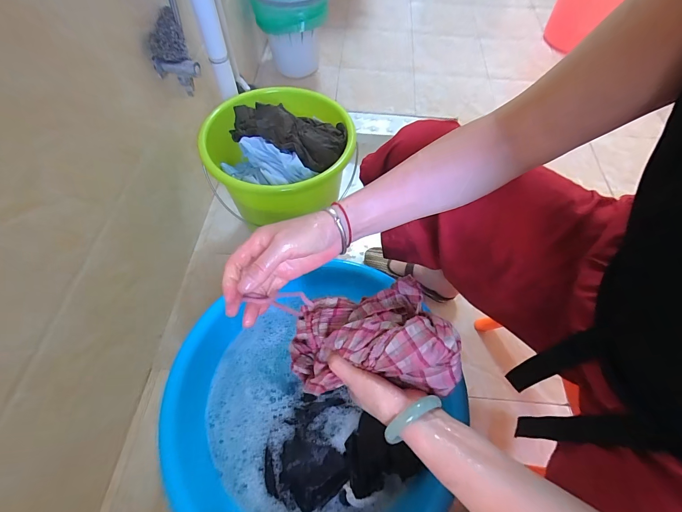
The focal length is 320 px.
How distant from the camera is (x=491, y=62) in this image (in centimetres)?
131.7

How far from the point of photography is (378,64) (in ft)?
4.124

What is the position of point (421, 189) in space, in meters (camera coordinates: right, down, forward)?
(0.087, -0.072, 0.344)

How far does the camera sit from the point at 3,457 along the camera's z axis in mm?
406

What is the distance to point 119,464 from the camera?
61.6 cm

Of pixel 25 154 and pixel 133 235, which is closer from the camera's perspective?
pixel 25 154

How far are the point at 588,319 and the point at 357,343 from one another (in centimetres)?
27.8

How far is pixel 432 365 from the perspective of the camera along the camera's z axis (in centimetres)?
31.8

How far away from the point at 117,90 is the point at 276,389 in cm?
61.0

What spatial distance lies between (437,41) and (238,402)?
157.2 centimetres

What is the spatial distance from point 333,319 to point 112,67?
571mm

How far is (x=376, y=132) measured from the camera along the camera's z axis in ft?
3.632

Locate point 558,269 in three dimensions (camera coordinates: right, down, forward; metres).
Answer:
(0.283, 0.018, 0.411)

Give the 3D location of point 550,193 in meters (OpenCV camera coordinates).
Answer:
(0.258, -0.077, 0.388)

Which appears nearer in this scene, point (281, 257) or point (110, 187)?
point (281, 257)

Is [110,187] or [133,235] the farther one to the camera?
[133,235]

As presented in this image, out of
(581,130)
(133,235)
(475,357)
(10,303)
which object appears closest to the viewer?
(581,130)

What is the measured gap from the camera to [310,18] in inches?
40.15

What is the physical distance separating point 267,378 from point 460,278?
411mm

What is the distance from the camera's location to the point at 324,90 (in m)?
1.316

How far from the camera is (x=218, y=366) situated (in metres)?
0.630

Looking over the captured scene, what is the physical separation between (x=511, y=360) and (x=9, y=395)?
2.849ft

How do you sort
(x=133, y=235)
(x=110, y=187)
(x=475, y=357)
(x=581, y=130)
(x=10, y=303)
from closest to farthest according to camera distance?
(x=581, y=130), (x=10, y=303), (x=110, y=187), (x=133, y=235), (x=475, y=357)
